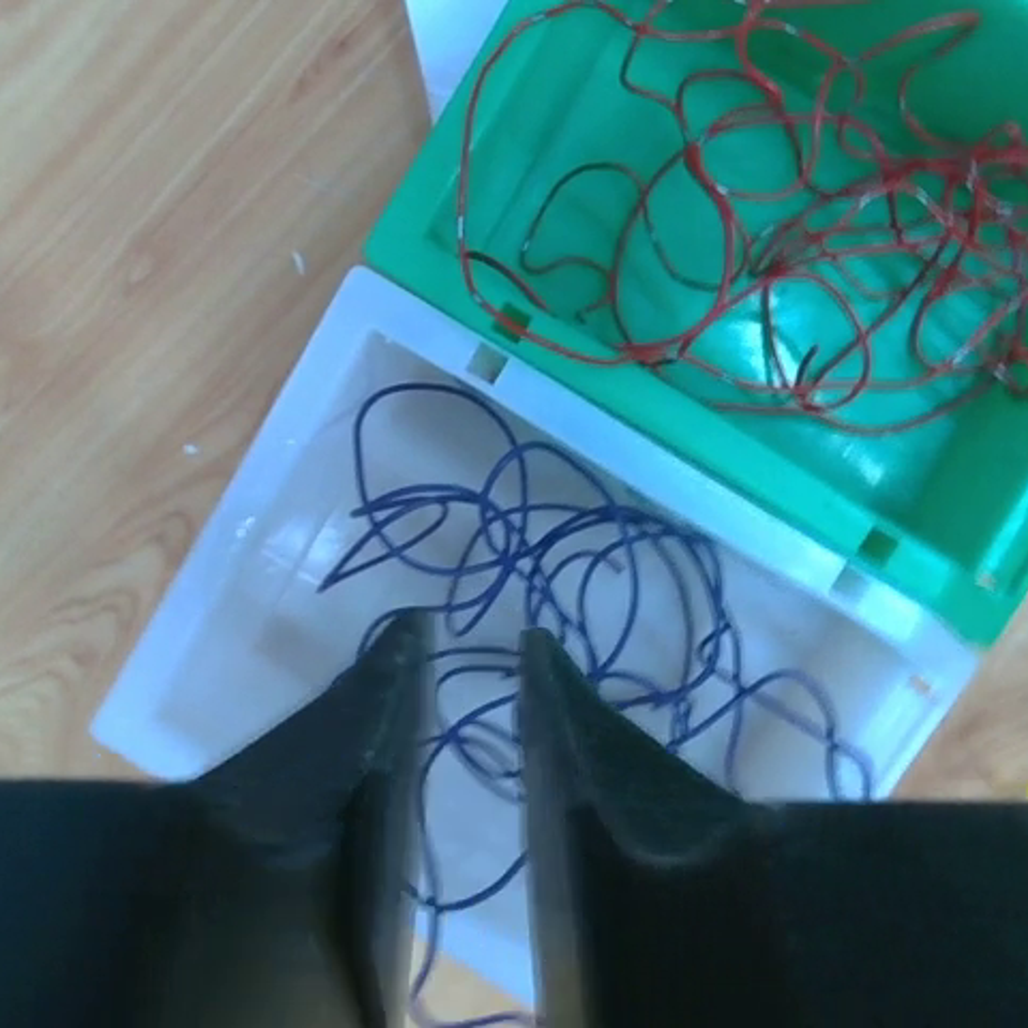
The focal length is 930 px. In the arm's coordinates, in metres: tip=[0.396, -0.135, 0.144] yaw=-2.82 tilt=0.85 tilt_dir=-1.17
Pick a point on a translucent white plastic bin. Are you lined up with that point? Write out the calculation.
Translucent white plastic bin: at (249, 641)
Spot straight below the gripper: (513, 579)
Offset right in the image ~ -0.059 m
Offset up in the image ~ -0.012 m
Image right, in the arm's axes = (cos(yaw), sin(yaw)) = (cos(-2.82), sin(-2.82)) = (-0.949, -0.316)
Image up, in the arm's axes = (-sin(yaw), cos(yaw)) = (0.316, -0.949)
Move = offset right * image right + offset up * image up = -0.059 * (-0.949, -0.316) + (-0.012) * (0.316, -0.949) = (0.052, 0.030) m
Goal = tip + move = (0.396, -0.135) + (0.052, 0.030) = (0.448, -0.105) m
Length of the move = sqrt(0.052**2 + 0.030**2) = 0.060 m
Lined up (within 0.02 m)? 0.060 >= 0.02, so no
